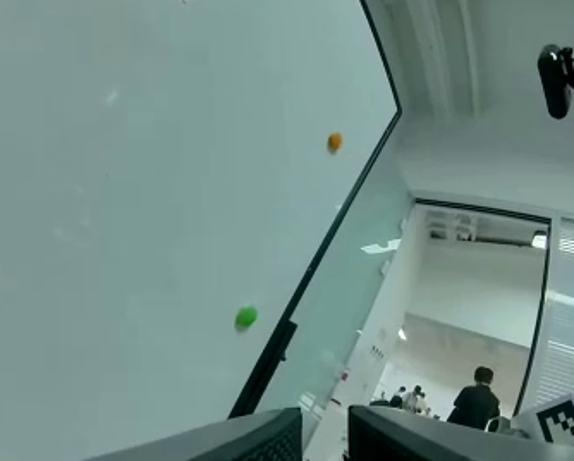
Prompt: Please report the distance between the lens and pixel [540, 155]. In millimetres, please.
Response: The camera is 1290 millimetres from pixel [540, 155].

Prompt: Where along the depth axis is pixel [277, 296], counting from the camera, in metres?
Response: 0.388 metres or so.

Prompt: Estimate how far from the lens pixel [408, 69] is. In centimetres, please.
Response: 187.9 centimetres or so.

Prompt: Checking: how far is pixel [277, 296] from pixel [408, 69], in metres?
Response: That's roughly 2.282 metres.

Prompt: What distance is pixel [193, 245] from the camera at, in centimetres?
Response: About 28.9 centimetres.

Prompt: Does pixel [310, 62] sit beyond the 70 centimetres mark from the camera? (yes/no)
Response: no

